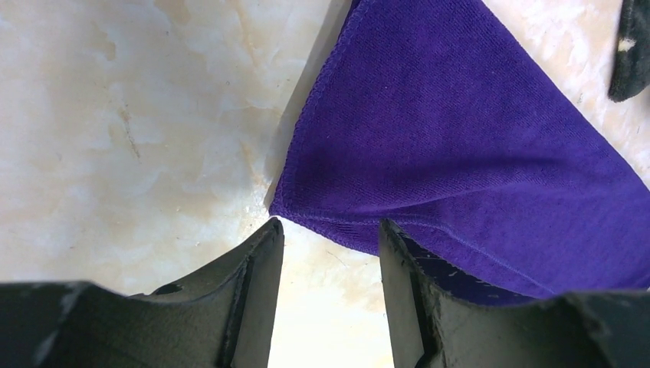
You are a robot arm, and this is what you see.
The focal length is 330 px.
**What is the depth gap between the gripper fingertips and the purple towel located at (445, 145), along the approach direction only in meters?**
Approximately 0.065m

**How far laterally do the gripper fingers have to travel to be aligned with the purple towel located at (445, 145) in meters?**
Right by 0.069m

